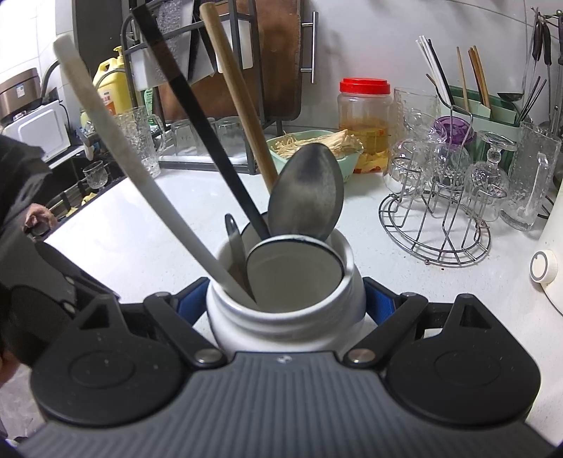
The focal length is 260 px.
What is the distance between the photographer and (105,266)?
0.294 m

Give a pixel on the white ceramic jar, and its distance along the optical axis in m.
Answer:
[285,317], 0.088 m

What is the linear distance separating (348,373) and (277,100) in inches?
19.63

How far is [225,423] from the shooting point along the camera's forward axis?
3.4 cm

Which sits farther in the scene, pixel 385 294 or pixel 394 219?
pixel 394 219

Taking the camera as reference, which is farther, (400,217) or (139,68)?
(139,68)

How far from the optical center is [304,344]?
0.093 metres

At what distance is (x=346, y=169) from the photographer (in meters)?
0.387

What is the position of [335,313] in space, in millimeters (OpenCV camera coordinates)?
(20, 38, 95)

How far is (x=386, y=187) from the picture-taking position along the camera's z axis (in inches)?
16.30

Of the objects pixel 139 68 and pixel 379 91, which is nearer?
pixel 379 91

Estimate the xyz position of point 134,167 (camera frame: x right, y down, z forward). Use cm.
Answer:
(-5.3, -1.7, 8.0)

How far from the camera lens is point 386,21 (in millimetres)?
367

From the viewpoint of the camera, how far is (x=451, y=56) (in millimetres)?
351

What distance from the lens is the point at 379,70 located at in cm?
43.3

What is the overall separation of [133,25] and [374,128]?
1.832 ft

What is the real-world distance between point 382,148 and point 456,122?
0.556 ft

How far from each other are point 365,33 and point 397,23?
0.069m
